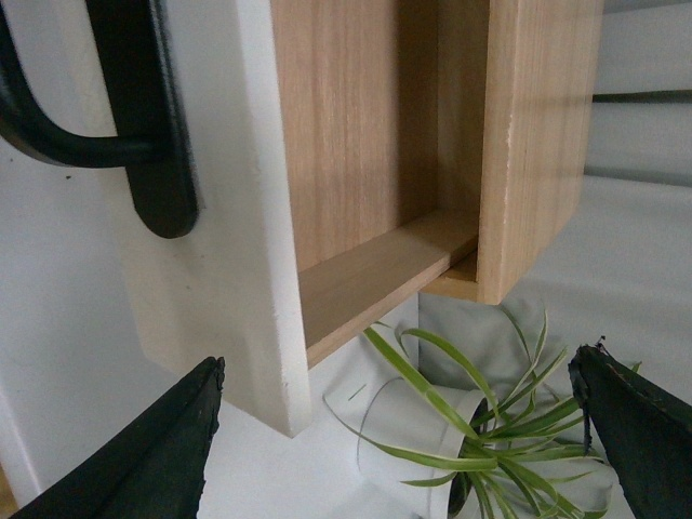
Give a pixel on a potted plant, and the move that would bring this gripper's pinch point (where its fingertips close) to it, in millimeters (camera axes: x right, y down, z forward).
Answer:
(476, 434), offset (135, 163, 369)

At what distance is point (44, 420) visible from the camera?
24.4 centimetres

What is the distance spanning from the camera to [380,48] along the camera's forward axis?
0.797 feet

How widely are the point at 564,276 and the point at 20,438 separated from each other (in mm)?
495

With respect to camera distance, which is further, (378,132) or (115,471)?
(378,132)

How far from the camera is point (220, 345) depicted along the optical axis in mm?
124

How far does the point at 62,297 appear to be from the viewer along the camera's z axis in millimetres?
243

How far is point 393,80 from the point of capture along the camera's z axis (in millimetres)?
257

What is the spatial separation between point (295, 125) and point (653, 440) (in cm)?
18.0

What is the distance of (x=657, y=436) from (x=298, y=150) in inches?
6.97

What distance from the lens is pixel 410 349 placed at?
0.601 metres

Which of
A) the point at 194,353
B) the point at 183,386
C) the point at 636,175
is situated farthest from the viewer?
the point at 636,175

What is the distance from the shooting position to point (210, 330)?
0.125 m

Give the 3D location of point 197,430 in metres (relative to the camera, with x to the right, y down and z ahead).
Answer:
(-0.030, 0.033, 0.086)

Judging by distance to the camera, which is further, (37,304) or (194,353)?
(37,304)

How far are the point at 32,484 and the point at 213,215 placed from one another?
0.245 m

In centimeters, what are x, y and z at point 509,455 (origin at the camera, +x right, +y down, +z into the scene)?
(18.8, 22.0, 49.1)

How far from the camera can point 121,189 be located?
0.409 ft
